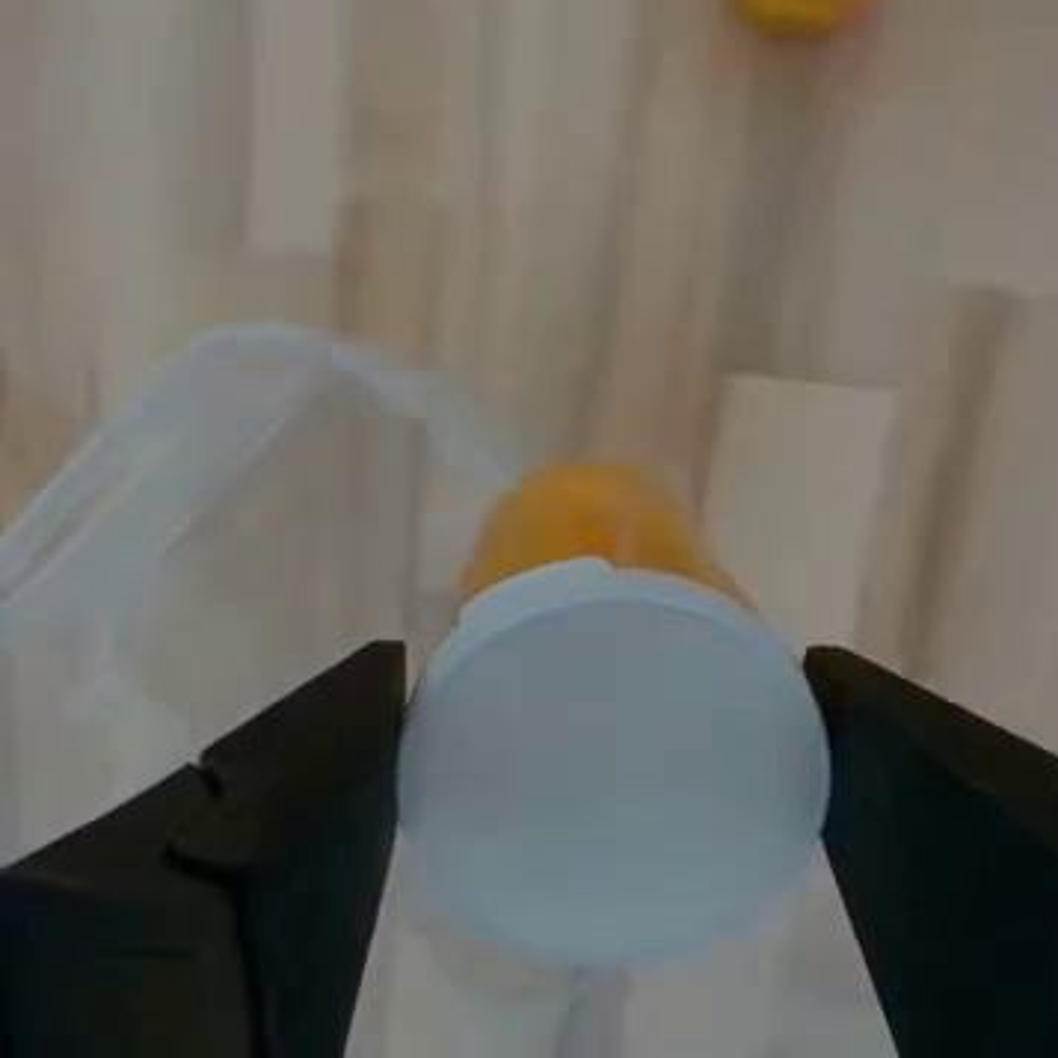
[request] i need the depth for the white cap at (617, 757)
(Unit: centimeters) No need to be exact.
[reply] around 9 centimetres
[request] Exceeds 7 centimetres in width: the white cap at (617, 757)?
[reply] nope
